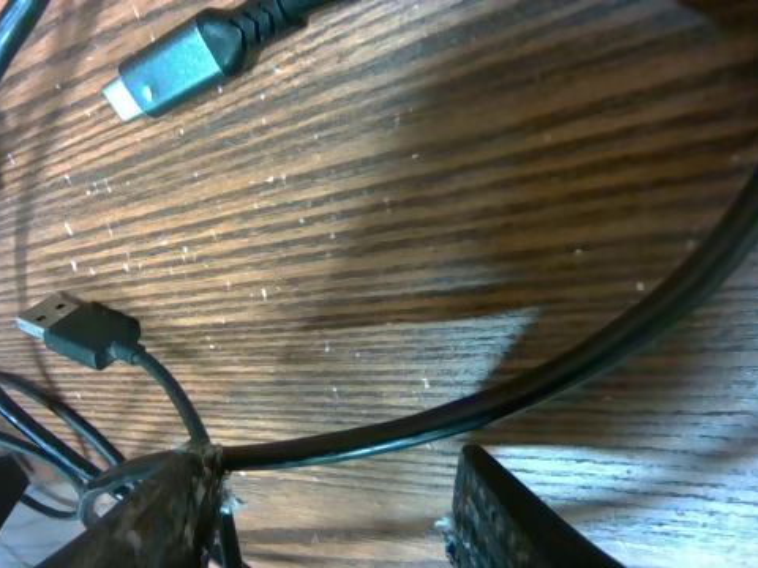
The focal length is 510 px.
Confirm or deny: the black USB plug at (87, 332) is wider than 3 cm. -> no
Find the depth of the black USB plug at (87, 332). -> It's about 13 cm away.
